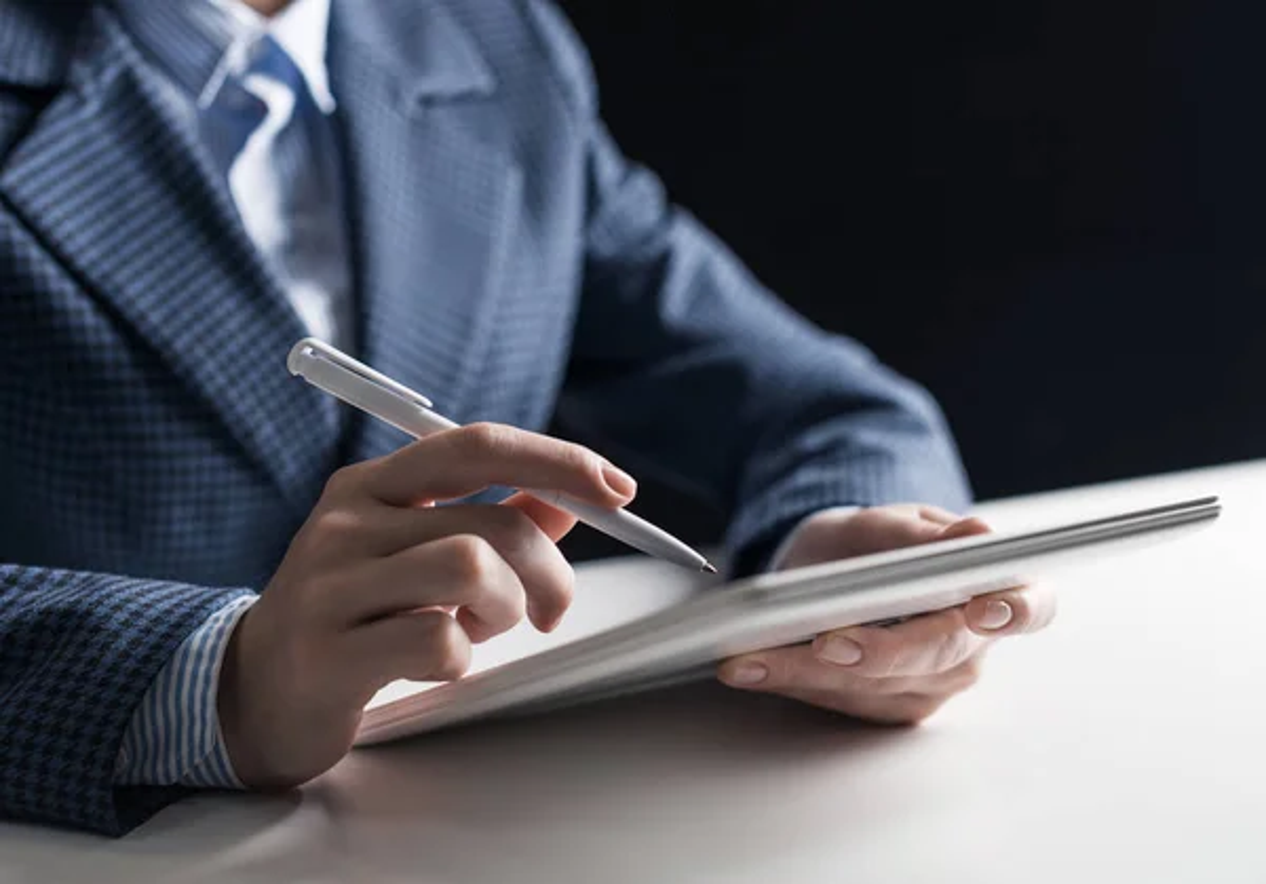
What is the real-world size of the pen clip @ [347, 366] at its longest? Round it.

0.04 m

What is the real-world size of the tablet computer @ [775, 619] at its longest? Round it.

0.23 m

What is the real-world size of the silver pen @ [429, 423] at its longest? Round it.

0.14 m

What distance is the tablet computer @ [775, 619] from the camera at? Round it.

0.61 m

